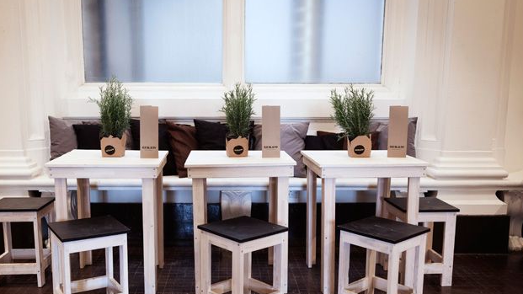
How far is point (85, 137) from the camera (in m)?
4.035
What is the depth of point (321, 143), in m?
4.066
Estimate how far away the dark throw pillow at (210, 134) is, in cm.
413.7
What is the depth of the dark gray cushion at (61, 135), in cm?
403.1
